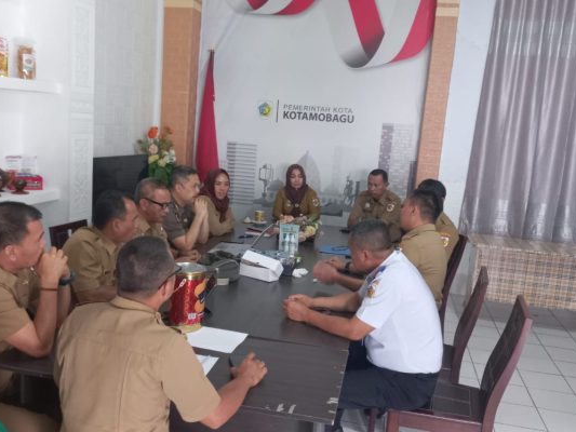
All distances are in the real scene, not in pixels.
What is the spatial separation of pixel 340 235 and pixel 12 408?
283cm

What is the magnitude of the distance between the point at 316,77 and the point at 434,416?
3.90 metres

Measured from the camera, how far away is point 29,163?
12.3 feet

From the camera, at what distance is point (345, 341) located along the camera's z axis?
205 centimetres

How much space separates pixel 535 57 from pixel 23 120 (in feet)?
13.6

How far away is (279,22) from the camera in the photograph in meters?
5.46

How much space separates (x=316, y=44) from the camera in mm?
5433

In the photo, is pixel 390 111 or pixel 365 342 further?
pixel 390 111

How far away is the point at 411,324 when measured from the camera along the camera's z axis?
7.23ft

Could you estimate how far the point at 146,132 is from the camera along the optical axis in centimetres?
532

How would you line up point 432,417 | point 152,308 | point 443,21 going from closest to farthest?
1. point 152,308
2. point 432,417
3. point 443,21

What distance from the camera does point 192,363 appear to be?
1.40 meters

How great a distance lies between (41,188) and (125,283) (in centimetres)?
258

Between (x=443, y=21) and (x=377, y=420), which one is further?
(x=443, y=21)

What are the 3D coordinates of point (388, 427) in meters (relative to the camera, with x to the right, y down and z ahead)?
(0.38, 0.81, 2.22)

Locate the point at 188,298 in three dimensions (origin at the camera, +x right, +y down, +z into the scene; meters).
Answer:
(-0.34, 0.28, 1.97)

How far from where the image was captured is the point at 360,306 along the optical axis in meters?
2.21

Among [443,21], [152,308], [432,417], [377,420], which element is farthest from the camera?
[443,21]

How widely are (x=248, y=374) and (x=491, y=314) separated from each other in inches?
150

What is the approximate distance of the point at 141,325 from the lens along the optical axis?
1.40 metres

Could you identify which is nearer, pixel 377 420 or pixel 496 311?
pixel 377 420

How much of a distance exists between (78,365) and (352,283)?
1531mm

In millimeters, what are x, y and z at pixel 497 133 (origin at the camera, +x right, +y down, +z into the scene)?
(1847, -729, 5161)
